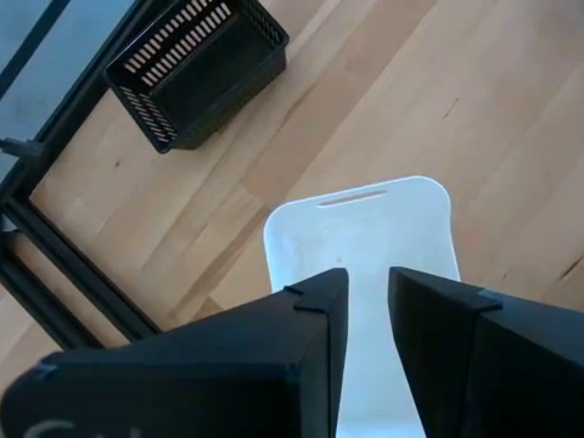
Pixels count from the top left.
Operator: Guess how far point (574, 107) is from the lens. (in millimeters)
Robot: around 329mm
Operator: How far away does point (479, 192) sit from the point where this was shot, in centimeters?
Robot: around 34.2cm
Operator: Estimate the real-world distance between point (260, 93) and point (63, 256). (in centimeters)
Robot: around 26.4cm
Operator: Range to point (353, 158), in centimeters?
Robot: around 37.4cm
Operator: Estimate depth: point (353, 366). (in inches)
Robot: around 13.8in
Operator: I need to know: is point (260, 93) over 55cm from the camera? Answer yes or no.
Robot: no
